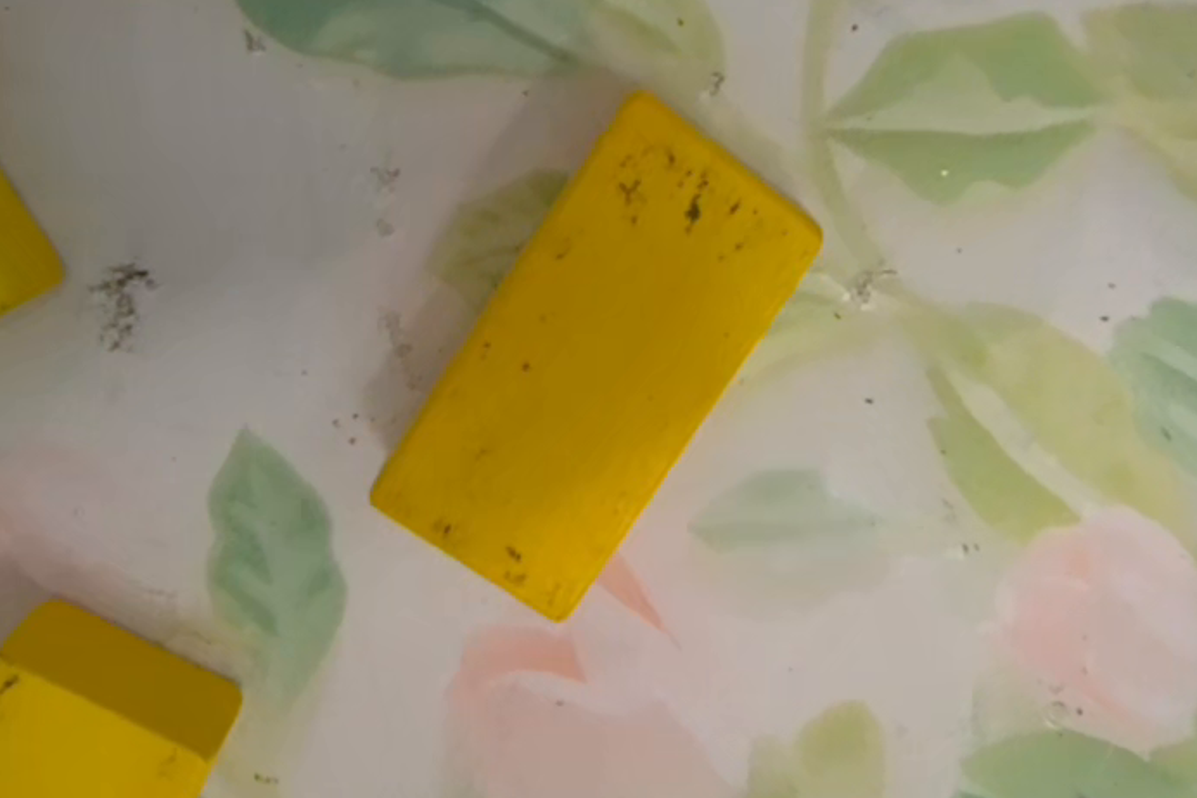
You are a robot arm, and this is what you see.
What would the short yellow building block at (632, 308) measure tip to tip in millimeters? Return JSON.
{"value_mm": 59}
